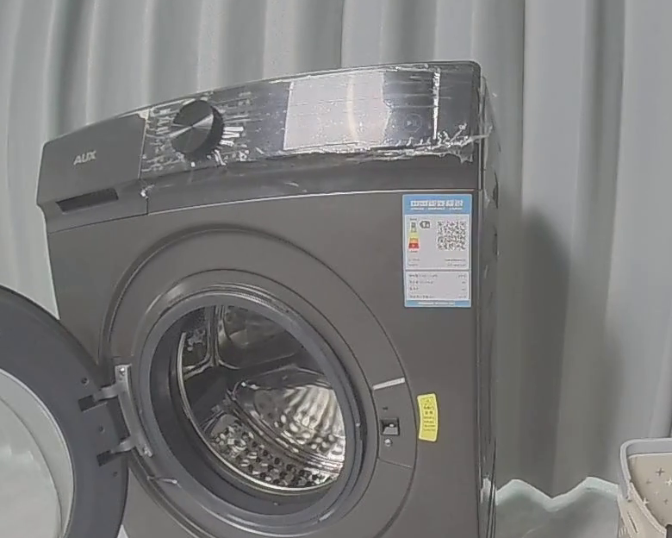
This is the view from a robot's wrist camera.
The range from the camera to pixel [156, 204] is 56 centimetres.
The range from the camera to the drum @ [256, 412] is 92 centimetres.
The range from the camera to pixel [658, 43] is 78 centimetres.
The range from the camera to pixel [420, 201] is 44 centimetres.
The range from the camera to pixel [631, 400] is 87 centimetres.
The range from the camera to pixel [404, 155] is 43 centimetres.
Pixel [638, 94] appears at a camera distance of 83 centimetres.
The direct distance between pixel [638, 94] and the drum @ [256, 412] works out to 106 centimetres.
